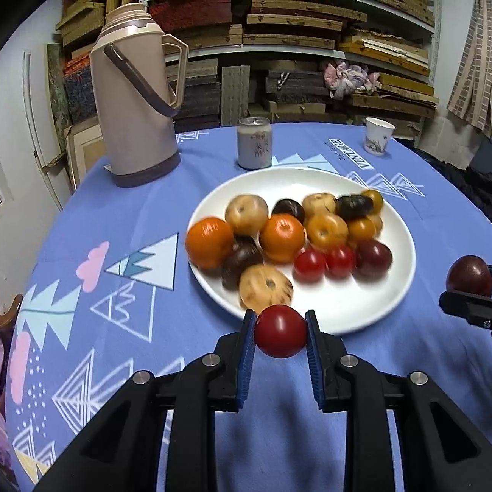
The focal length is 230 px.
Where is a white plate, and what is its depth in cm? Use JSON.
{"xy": [347, 304], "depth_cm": 21.7}
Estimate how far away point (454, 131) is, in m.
1.13
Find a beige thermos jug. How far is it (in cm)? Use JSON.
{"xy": [137, 105], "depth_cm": 27.5}
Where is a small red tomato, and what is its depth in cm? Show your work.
Pixel: (280, 330)
Endpoints: (280, 304), (280, 358)
Apparent size = 358 - 304 = 54 px
Actual size ≈ 2.6 cm
Depth = focal length × actual size / apparent size = 230 × 2.6 / 54 = 11.1 cm
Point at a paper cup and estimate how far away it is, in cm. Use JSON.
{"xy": [379, 130], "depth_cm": 45.2}
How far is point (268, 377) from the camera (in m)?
0.17
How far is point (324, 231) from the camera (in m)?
0.24
